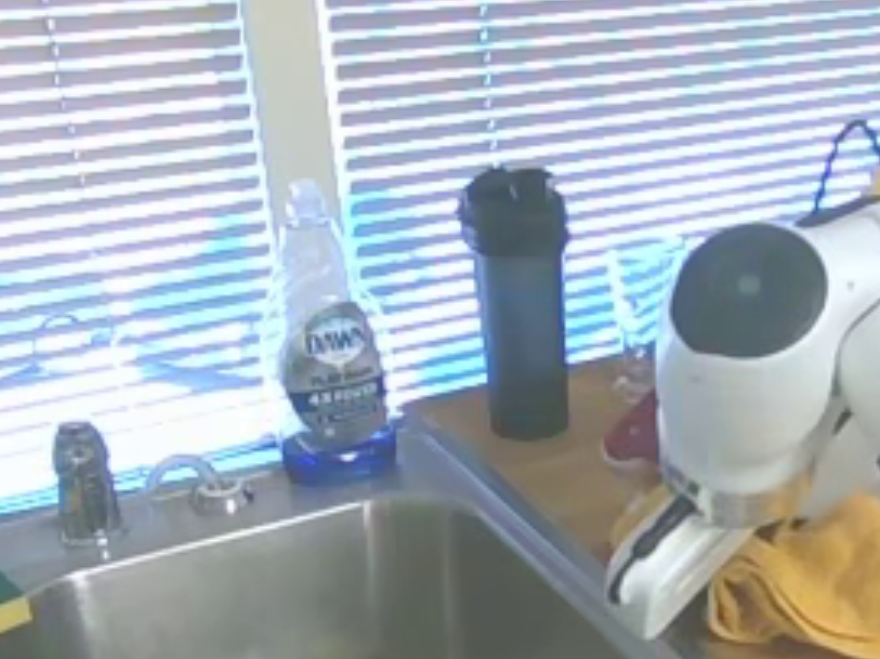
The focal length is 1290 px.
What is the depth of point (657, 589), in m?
0.72
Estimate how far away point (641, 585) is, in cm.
71.5
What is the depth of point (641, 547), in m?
0.70
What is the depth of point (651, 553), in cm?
71.2
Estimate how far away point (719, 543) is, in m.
0.76
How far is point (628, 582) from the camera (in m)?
0.71
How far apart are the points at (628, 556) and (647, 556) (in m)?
0.02
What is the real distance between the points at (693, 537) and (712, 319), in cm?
17.5
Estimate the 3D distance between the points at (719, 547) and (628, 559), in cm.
8.2
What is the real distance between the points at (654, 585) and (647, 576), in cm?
0.6
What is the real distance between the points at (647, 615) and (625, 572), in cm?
4.4
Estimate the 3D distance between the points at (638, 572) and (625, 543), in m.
0.02
